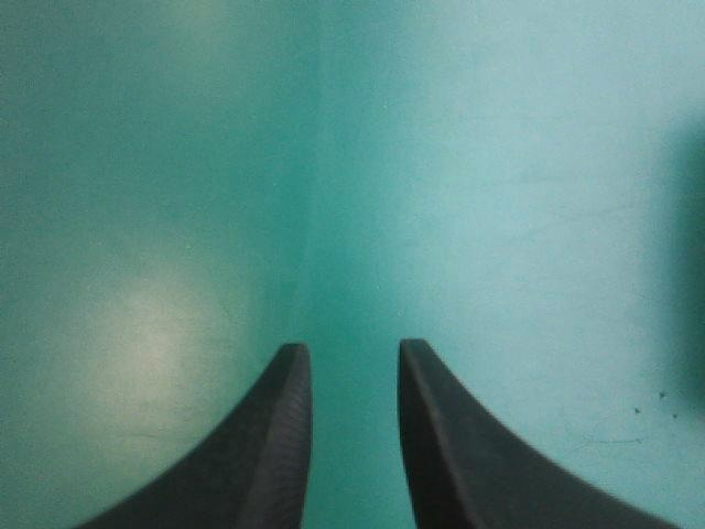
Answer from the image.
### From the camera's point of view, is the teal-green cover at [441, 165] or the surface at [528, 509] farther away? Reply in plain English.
In this photo, of the surface at [528, 509] and the teal-green cover at [441, 165], the more distant one is the teal-green cover at [441, 165].

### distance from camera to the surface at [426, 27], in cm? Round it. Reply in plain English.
The surface at [426, 27] lies at roughly 27 cm from the camera.

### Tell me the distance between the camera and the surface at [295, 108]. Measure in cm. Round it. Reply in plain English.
Looking through the camera, the surface at [295, 108] is about 27 cm away.

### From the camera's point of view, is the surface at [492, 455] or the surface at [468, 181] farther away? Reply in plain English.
Seen from the camera, of the surface at [468, 181] and the surface at [492, 455] the further one is the surface at [468, 181].

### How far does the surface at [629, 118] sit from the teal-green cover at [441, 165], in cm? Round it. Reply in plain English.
The 3D distance between the teal-green cover at [441, 165] and the surface at [629, 118] comes to 9 cm.

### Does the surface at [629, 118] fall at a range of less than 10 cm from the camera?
No

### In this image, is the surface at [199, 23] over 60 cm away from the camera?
No

